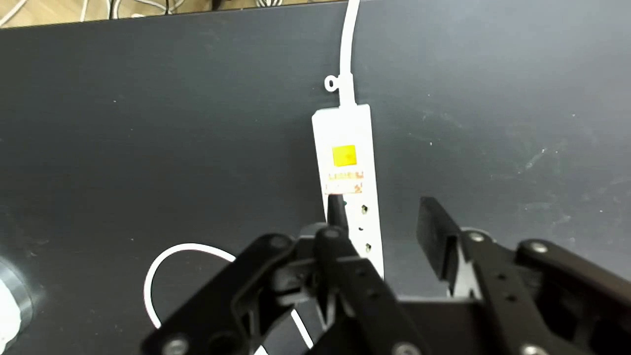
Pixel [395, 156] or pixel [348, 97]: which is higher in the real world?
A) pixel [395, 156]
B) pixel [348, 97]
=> B
